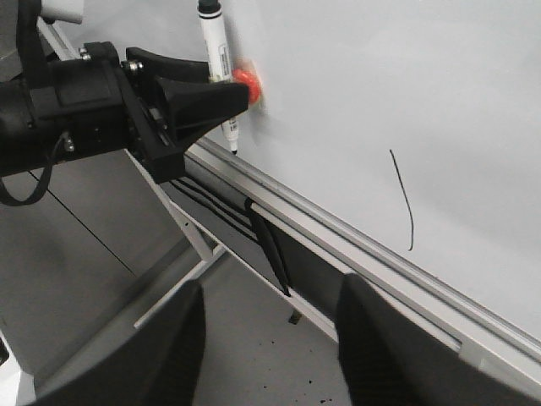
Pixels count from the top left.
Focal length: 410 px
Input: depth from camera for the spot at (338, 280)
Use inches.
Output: That's 21.2 inches.
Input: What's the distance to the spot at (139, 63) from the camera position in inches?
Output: Maybe 11.4 inches.
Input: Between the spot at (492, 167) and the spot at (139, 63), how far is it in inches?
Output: That's roughly 9.2 inches.
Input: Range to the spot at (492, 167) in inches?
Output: That's 8.3 inches.
